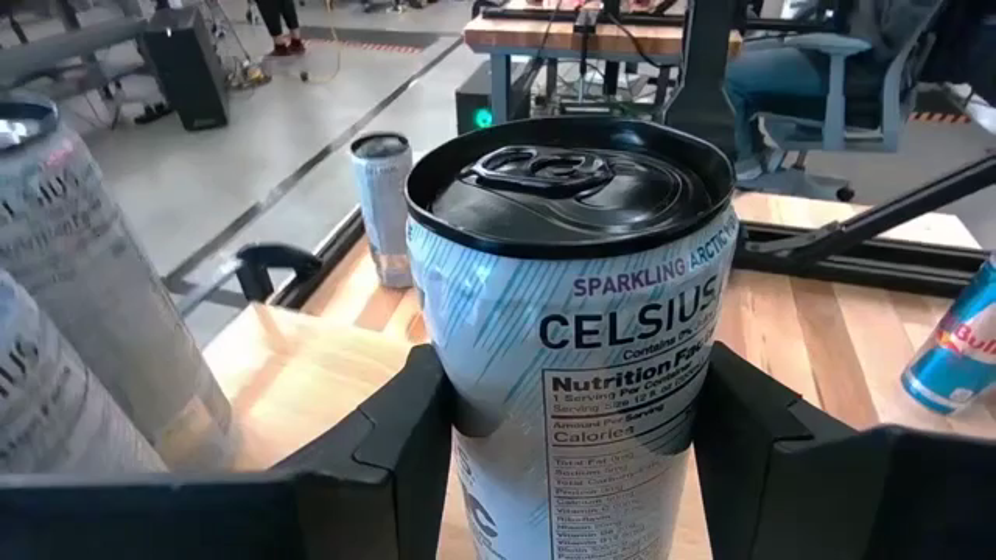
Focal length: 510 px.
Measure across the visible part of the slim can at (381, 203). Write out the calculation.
True size ≈ 15.4 cm
Edge pixels: (381, 133), (381, 280)
Size in the image = 280 - 133 = 147 px
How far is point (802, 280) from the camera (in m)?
0.550
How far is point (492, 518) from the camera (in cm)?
9.8
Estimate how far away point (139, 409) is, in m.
0.179
